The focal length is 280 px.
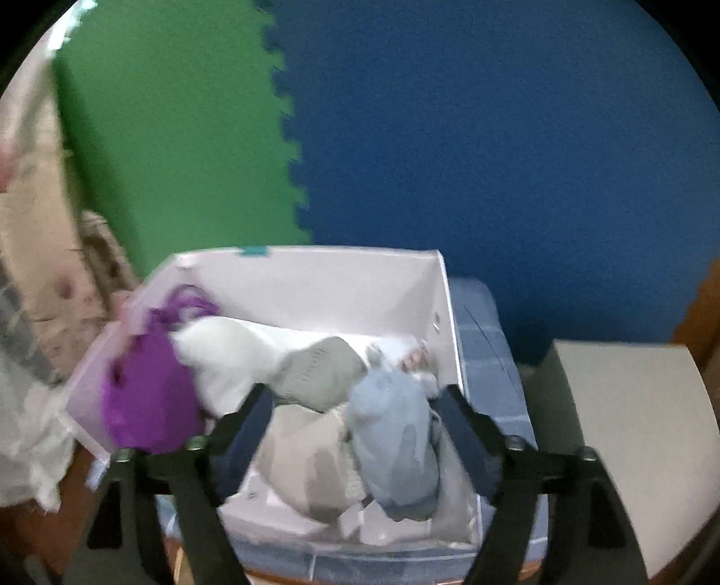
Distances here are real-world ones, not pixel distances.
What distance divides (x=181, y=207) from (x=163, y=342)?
406 millimetres

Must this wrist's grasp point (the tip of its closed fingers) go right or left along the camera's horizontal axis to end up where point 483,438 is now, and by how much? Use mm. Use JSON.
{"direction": "right", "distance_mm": 40}

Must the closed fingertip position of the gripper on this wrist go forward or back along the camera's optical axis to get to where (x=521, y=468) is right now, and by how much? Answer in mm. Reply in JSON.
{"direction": "back", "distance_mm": 69}

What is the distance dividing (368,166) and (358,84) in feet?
0.407

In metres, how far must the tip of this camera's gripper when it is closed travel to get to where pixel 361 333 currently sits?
0.188

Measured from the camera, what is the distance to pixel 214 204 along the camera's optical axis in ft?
1.429

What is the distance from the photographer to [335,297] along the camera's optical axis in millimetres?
287

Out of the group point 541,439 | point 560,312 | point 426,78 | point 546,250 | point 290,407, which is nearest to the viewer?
point 290,407

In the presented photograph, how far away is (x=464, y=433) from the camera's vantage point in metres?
0.087

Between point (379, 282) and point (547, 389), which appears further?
point (547, 389)

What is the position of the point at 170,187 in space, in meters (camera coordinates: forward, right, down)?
(0.419, -0.367, -0.245)

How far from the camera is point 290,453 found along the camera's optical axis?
0.176 m

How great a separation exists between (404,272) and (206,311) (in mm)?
215

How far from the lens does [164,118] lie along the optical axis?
1.035 ft

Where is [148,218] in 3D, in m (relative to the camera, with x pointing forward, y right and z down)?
(0.471, -0.470, -0.211)

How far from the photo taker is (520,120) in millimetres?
252

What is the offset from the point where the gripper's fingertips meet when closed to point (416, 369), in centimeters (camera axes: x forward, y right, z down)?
(8.7, 4.8, 1.0)

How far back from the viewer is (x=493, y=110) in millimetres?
254

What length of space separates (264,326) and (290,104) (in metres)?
0.313

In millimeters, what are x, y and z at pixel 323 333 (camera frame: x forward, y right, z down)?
(324, -37, 26)

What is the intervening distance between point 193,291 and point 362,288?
21.1cm

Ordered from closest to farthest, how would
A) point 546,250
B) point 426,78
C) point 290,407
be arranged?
point 290,407 < point 426,78 < point 546,250

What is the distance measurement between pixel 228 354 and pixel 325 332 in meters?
0.128

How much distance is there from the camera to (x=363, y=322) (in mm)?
306

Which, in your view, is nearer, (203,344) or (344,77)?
(203,344)

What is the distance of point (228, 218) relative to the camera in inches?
17.77

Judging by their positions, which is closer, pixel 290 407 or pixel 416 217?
pixel 290 407
